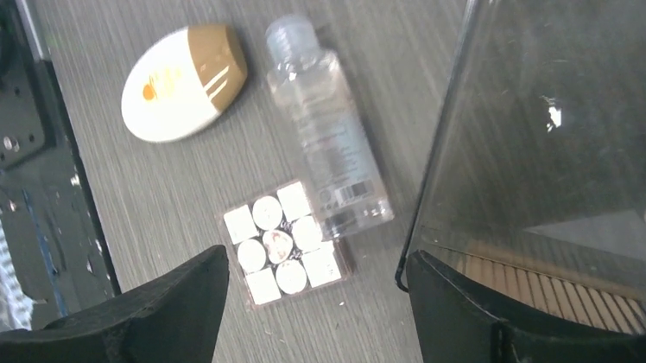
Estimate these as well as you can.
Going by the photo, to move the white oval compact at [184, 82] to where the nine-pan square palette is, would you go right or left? Right.
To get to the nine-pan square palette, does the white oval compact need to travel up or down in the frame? Down.
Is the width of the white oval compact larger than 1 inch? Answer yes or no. Yes.
